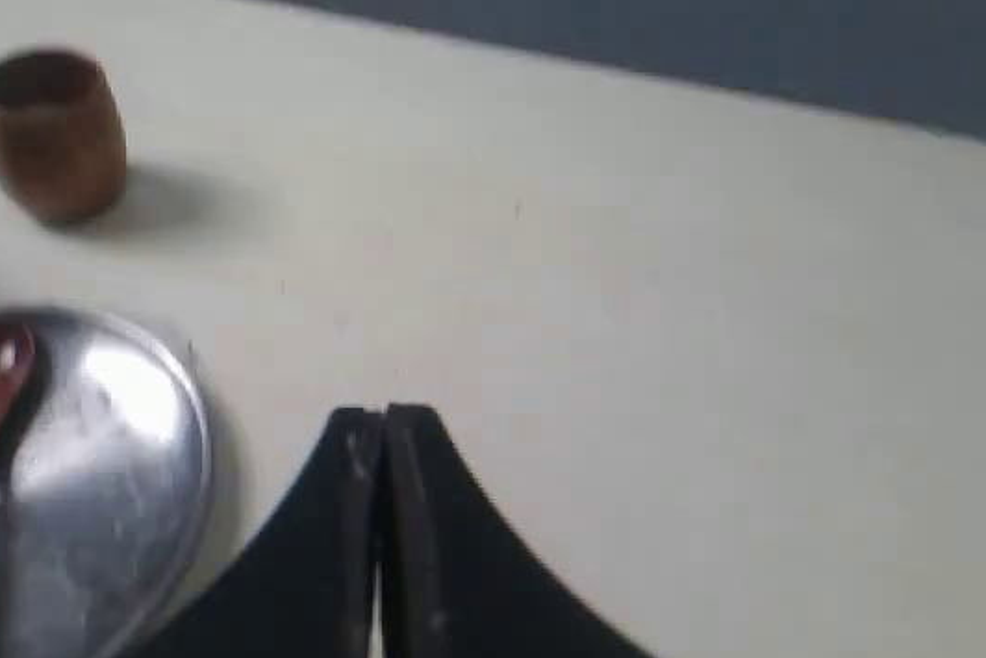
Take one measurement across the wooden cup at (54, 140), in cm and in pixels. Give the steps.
Physical span ≈ 9.7 cm
Opposite edges: (41, 50), (67, 221)
Span in the image = √((67 − 41)² + (221 − 50)²) = 173 px
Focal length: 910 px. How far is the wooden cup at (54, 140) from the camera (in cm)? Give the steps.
Depth = focal length × physical span / span in the image = 910 × 9.7 / 173 = 51.0 cm
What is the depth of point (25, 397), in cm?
43.6
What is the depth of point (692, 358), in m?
0.47
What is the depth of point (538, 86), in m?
0.66
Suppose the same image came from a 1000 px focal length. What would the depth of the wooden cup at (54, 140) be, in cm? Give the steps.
Depth = focal length × physical span / span in the image = 1000 × 9.7 / 173 = 56.1 cm
